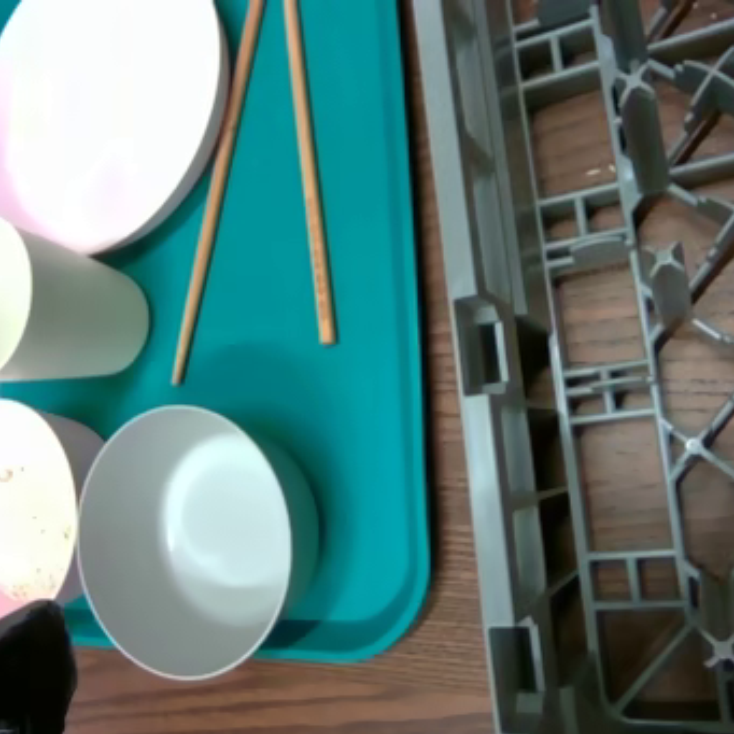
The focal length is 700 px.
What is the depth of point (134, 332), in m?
0.372
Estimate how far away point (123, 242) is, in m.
0.383
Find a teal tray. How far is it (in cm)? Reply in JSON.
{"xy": [330, 399], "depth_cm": 33.4}
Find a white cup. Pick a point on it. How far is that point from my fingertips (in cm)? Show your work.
Where the fingertips would meet: pixel (401, 641), depth: about 9.5 cm
White cup: pixel (33, 313), depth: about 30.3 cm
Forward = object depth - fingertip depth = 30.3 - 9.5 = 20.8 cm
Right of the fingertips: about -16.1 cm
Down from the fingertips: about -6.6 cm
Straight-line distance = sqrt(forward^2 + right^2 + down^2) = sqrt(20.8^2 + (-16.1)^2 + (-6.6)^2) = 27.1 cm
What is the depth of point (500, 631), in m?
0.196
